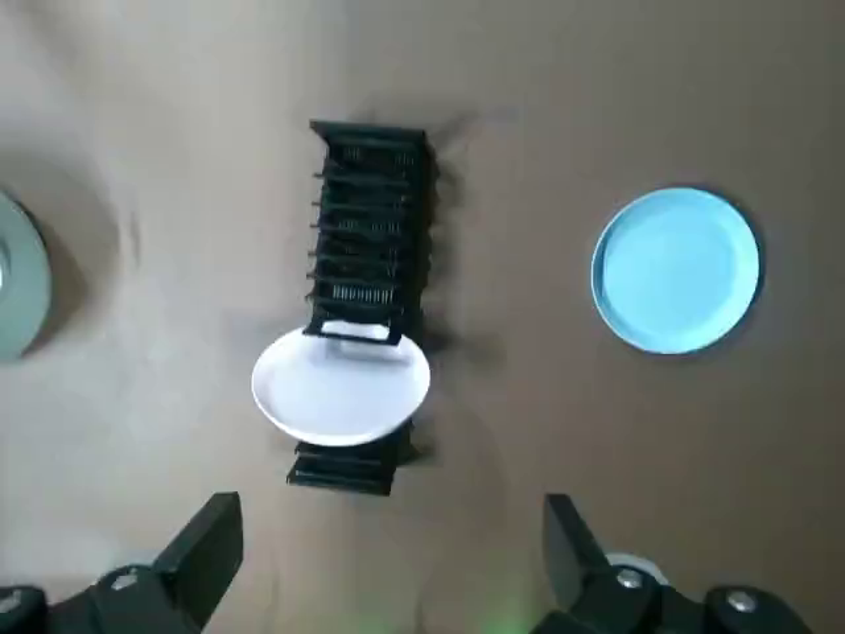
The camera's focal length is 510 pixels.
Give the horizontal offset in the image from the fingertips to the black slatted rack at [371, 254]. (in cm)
5.2 cm left

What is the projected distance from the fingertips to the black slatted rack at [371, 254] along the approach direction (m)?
roughly 0.427 m

